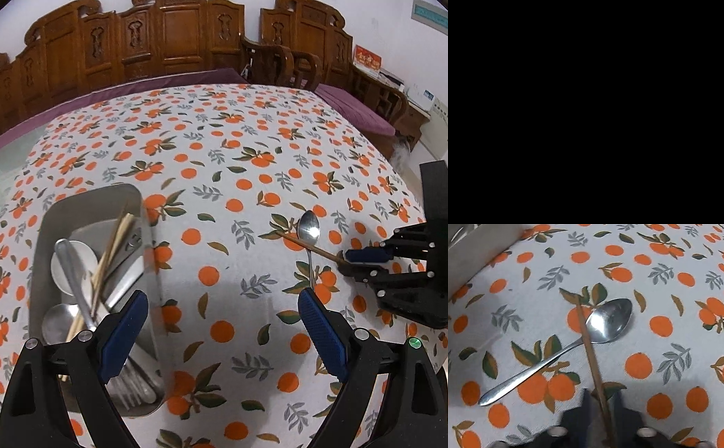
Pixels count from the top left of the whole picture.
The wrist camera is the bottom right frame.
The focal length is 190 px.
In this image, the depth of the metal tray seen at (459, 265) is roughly 7 inches.
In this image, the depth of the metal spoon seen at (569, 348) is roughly 6 inches.
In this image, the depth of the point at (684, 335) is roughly 6 inches.
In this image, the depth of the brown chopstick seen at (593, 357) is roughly 6 inches.
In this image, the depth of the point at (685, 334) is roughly 6 inches.
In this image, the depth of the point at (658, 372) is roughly 5 inches.
